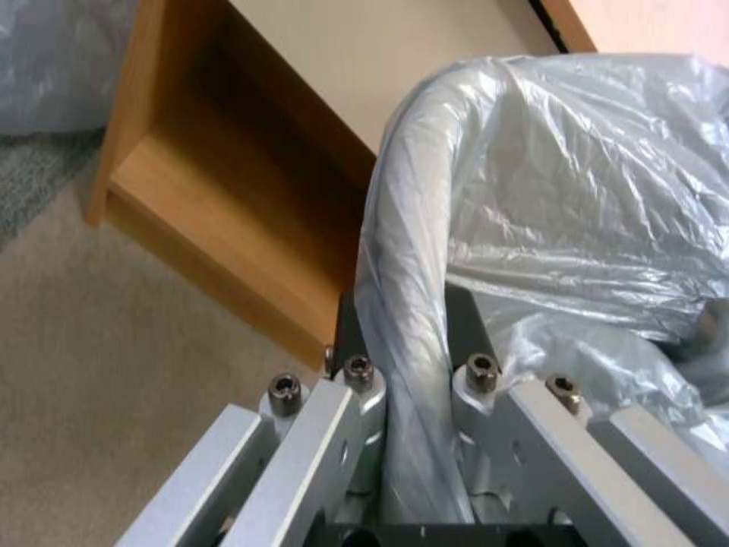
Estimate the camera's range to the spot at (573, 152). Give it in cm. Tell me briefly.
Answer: The spot at (573, 152) lies at roughly 13cm from the camera.
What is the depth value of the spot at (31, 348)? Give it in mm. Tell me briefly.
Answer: Seen from the camera, the spot at (31, 348) lies at a depth of 340mm.
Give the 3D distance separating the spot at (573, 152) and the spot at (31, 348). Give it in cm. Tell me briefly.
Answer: The spot at (31, 348) lies at a distance from the spot at (573, 152) of about 44cm.
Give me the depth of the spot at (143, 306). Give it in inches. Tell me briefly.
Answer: Along the camera's viewing axis, the spot at (143, 306) is 16in out.
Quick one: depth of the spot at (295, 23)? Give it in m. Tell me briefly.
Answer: The spot at (295, 23) lies at roughly 0.28m from the camera.
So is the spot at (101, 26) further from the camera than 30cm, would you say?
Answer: Yes.
